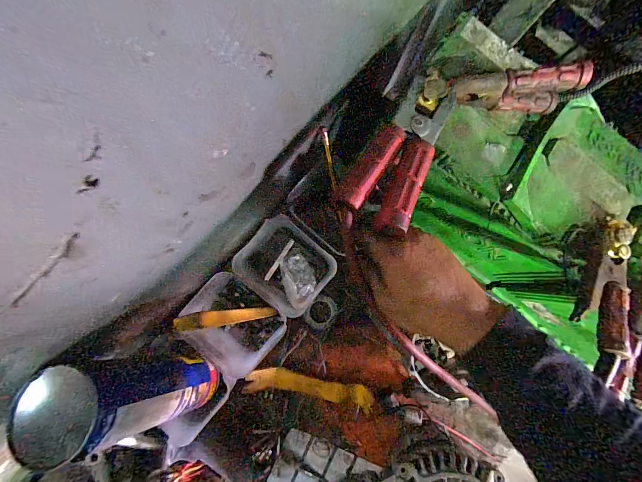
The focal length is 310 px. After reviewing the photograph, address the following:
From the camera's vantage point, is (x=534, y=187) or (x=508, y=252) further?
(x=508, y=252)

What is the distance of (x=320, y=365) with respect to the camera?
0.428m

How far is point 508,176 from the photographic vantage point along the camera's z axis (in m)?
0.331

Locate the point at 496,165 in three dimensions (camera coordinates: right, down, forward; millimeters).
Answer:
(185, -80, 332)

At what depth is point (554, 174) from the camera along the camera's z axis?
34.2 centimetres

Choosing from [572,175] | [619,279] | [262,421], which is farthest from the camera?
[262,421]

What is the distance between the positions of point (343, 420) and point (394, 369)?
100mm

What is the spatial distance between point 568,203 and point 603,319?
122mm

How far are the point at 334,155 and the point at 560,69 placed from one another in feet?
0.733

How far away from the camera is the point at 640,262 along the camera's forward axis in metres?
0.331

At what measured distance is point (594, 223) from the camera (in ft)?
1.078

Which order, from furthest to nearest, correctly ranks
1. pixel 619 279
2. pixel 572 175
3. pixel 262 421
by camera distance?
pixel 262 421, pixel 572 175, pixel 619 279

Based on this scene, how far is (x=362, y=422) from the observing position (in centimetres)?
43.0

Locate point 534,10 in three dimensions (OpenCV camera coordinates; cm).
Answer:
(22.5, -24.3, 33.1)

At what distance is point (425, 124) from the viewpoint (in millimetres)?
290

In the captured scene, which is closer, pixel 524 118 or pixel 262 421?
pixel 524 118

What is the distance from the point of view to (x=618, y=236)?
0.319 meters

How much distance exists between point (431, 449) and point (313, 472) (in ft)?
0.575

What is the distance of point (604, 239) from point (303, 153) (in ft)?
1.067

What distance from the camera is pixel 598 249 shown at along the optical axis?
31.9 centimetres

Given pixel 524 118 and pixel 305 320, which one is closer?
pixel 524 118

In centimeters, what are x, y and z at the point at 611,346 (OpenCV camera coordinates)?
(26.2, 9.6, 28.4)

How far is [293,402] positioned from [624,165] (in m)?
0.492
